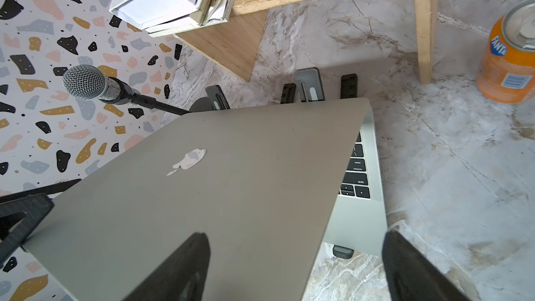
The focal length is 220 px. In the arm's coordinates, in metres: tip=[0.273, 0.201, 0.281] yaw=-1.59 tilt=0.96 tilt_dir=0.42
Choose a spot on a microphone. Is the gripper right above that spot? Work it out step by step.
Microphone: pixel (86, 81)
Spot straight below the gripper: (311, 240)
Gap right in the image ≈ -0.367 m
Gap up in the image ≈ 0.178 m
Image right, in the arm's axes = (cos(yaw), sin(yaw)) = (cos(-1.59), sin(-1.59)) = (-0.019, -1.000)
Image up, in the arm's axes = (-sin(yaw), cos(yaw)) = (1.000, -0.019)
Move = gap right · image right + gap up · image up = -0.367 · (-0.019, -1.000) + 0.178 · (1.000, -0.019) = (0.185, 0.364) m
New position = tip + move = (0.273, 0.201) + (0.185, 0.364) = (0.458, 0.565) m
Length of the move = √(0.185² + 0.364²) = 0.408 m
Lined up (within 0.02 m)? 0.408 ≥ 0.02, so no
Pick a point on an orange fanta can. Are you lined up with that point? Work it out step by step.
Orange fanta can: pixel (530, 52)
Spot straight below the gripper: (311, 240)
Gap right in the image ≈ 0.149 m
Gap up in the image ≈ 0.140 m
Image right, in the arm's axes = (cos(yaw), sin(yaw)) = (cos(-1.59), sin(-1.59)) = (-0.019, -1.000)
Image up, in the arm's axes = (-sin(yaw), cos(yaw)) = (1.000, -0.019)
Move = gap right · image right + gap up · image up = 0.149 · (-0.019, -1.000) + 0.140 · (1.000, -0.019) = (0.137, -0.152) m
New position = tip + move = (0.273, 0.201) + (0.137, -0.152) = (0.410, 0.049) m
Length of the move = √(0.137² + (-0.152)²) = 0.205 m
Lined up (within 0.02 m)? 0.205 ≥ 0.02, so no
